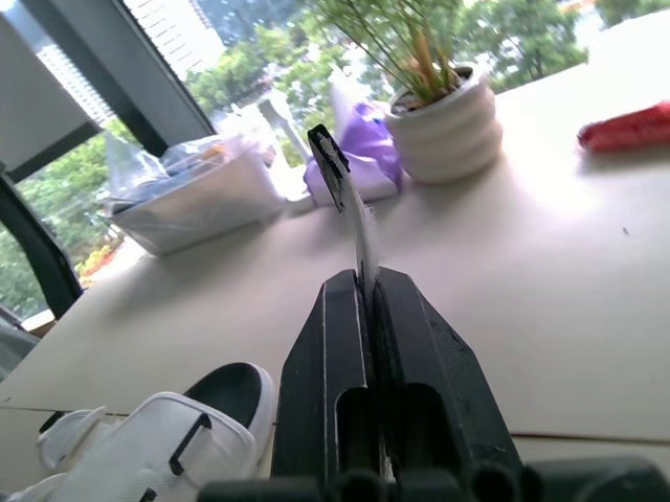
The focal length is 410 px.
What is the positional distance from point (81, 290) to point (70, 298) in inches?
1.15

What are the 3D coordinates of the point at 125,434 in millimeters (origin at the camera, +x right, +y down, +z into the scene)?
(-124, 108, 240)

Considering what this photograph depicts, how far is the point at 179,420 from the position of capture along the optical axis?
0.229 metres

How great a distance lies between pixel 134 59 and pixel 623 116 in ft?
2.477

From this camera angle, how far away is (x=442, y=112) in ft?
1.064

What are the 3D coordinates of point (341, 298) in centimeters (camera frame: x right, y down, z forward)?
(0.1, 0.9, 8.0)

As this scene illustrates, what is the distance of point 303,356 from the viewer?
2.72 inches

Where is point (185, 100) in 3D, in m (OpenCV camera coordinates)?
(-0.296, -0.303, 0.806)

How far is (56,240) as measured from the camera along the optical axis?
0.726 m

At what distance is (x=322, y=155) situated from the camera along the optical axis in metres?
0.096

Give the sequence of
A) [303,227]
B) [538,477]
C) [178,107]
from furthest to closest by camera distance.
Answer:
1. [178,107]
2. [303,227]
3. [538,477]

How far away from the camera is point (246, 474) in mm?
230

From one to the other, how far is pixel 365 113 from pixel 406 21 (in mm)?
120

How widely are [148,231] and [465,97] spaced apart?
0.479m

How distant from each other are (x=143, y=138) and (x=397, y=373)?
769 mm

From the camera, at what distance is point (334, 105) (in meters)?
0.427

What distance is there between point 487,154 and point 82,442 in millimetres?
412

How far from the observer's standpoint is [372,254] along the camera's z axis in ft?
0.291

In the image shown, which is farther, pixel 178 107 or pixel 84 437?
pixel 178 107

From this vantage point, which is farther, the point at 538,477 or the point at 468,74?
the point at 468,74

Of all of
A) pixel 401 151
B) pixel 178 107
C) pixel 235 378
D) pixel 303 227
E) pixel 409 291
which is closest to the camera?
pixel 409 291

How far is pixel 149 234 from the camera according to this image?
0.603 metres

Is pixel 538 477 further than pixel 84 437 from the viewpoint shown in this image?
No
